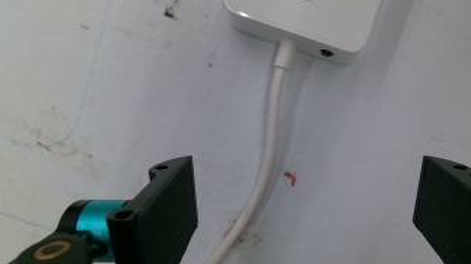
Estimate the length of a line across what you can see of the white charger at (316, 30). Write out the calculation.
Physical span ≈ 8.2 cm
Opposite edges: (239, 30), (371, 30)
Apparent span = 371 − 239 = 132 px
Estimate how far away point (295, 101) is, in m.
0.21
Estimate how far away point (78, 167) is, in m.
0.22
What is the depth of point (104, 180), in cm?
22.1
